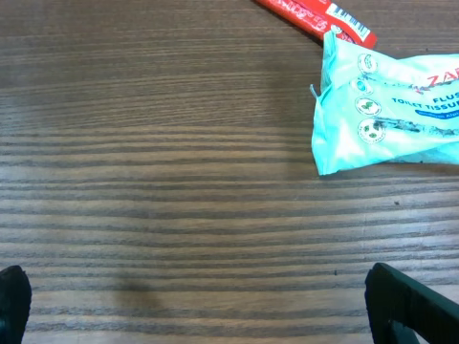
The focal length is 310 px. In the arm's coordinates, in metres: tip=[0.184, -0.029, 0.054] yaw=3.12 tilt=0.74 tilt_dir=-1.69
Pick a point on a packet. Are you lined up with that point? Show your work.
Packet: at (416, 109)
Where the gripper would land if lowered straight down: (191, 273)
Error right in the image ≈ 0.121 m
Error up in the image ≈ 0.088 m
Image right, in the arm's axes = (cos(yaw), sin(yaw)) = (cos(3.12), sin(3.12)) = (-1.000, 0.022)
Image up, in the arm's axes = (-sin(yaw), cos(yaw)) = (-0.022, -1.000)
Move = error right × image right + error up × image up = 0.121 × (-1.000, 0.022) + 0.088 × (-0.022, -1.000) = (-0.123, -0.085) m
Target = tip + move = (0.184, -0.029) + (-0.123, -0.085) = (0.061, -0.114) m
Length of the move = √((-0.123)² + (-0.085)²) = 0.150 m
Lined up (within 0.02 m)? 0.150 ≥ 0.02, so no
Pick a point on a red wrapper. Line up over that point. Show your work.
Red wrapper: at (316, 14)
Where the gripper would land if lowered straight down: (191, 273)
Error right in the image ≈ 0.078 m
Error up in the image ≈ 0.164 m
Image right, in the arm's axes = (cos(yaw), sin(yaw)) = (cos(3.12), sin(3.12)) = (-1.000, 0.022)
Image up, in the arm's axes = (-sin(yaw), cos(yaw)) = (-0.022, -1.000)
Move = error right × image right + error up × image up = 0.078 × (-1.000, 0.022) + 0.164 × (-0.022, -1.000) = (-0.082, -0.162) m
Target = tip + move = (0.184, -0.029) + (-0.082, -0.162) = (0.102, -0.191) m
Length of the move = √((-0.082)² + (-0.162)²) = 0.182 m
Lined up already (within 0.02 m)? 0.182 ≥ 0.02, so no
